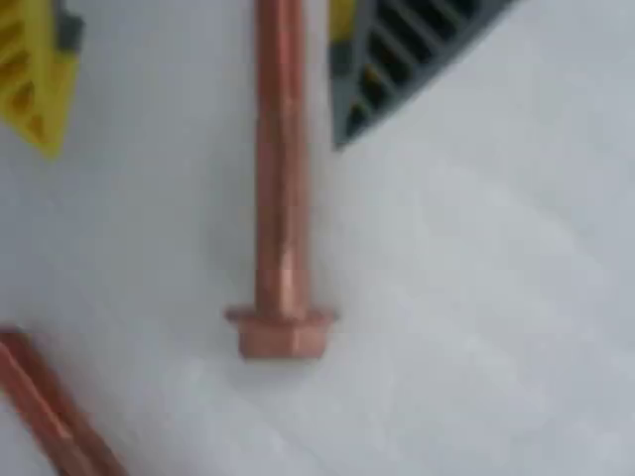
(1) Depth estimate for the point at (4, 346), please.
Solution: 166 millimeters
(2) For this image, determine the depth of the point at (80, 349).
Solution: 176 millimeters
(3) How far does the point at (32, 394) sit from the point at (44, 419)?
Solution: 10 millimeters
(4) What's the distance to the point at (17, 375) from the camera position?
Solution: 164 millimeters
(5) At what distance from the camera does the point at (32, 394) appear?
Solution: 163 millimeters
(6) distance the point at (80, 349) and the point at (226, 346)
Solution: 56 millimeters
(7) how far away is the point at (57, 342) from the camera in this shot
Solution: 175 millimeters
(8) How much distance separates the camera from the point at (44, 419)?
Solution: 162 millimeters
